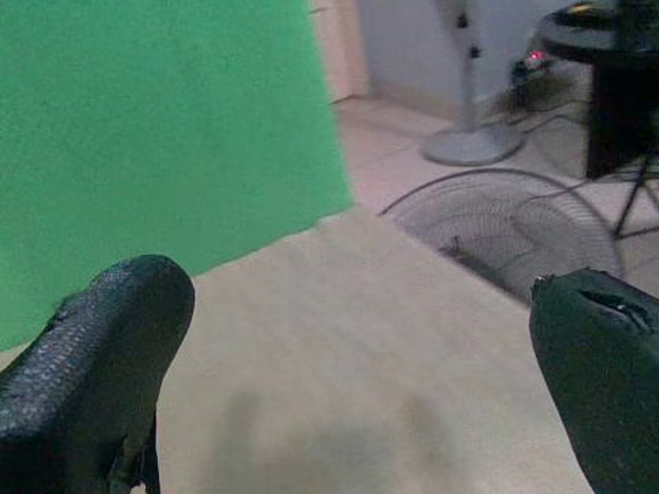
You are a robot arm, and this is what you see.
1. Checking: how far is the spot at [329, 312] from my camera right now, in mm?
Measured from the camera, the spot at [329, 312] is 304mm away.
2. How far does the camera sit from the spot at [419, 333], in mm?
The range from the camera to the spot at [419, 333] is 276mm.
3. Is the spot at [589, 413] more in the foreground than the spot at [304, 47]? (Y/N)
Y.
4. How far is the spot at [277, 300] from me, looking through this camera, in mm?
The picture puts the spot at [277, 300] at a depth of 322mm.
5. For this image, determine the depth of the spot at [18, 100]. [mm]
In this image, the depth of the spot at [18, 100] is roughly 281mm.
